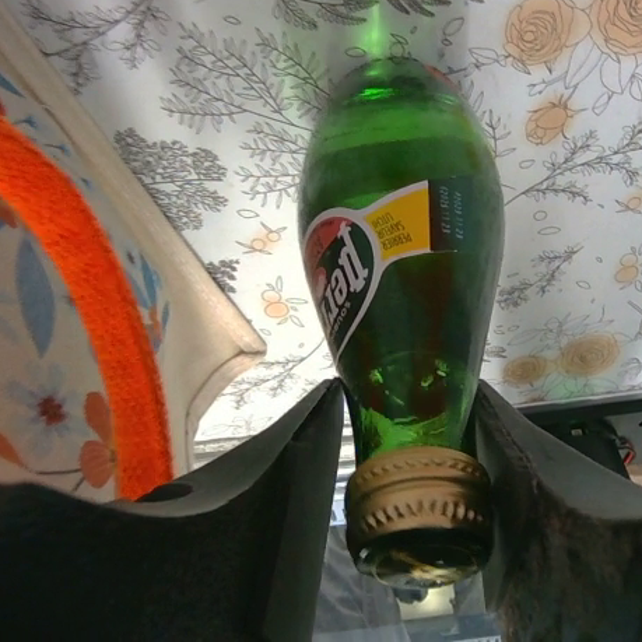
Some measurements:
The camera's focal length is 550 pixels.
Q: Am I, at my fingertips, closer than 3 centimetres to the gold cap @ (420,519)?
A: nope
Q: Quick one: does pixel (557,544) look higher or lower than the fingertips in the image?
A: lower
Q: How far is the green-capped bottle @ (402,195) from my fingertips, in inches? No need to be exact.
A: 2
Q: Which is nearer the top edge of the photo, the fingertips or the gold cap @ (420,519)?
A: the fingertips
